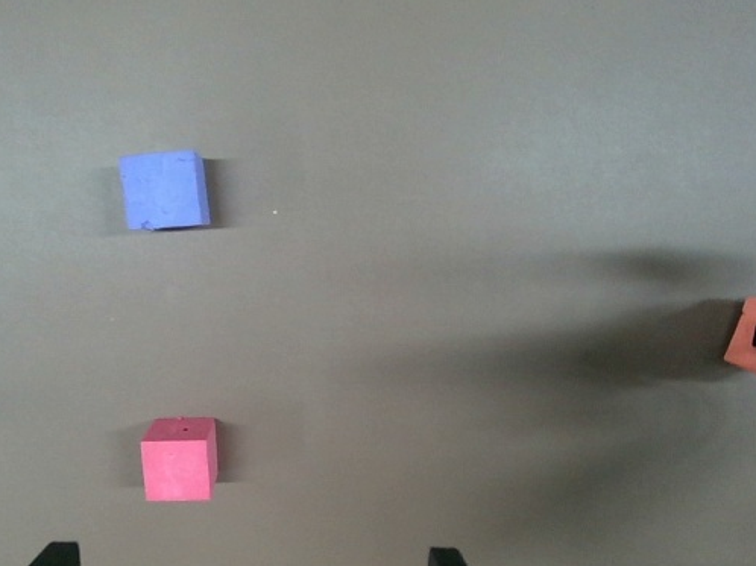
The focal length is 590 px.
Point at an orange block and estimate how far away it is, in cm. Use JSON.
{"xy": [750, 348], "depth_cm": 54.0}
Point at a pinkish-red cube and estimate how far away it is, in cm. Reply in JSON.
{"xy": [181, 466], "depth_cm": 53.3}
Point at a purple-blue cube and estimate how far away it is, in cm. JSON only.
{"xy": [163, 184], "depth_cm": 47.5}
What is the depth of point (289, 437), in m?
0.588
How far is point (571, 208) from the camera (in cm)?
53.8
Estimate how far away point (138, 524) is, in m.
0.610
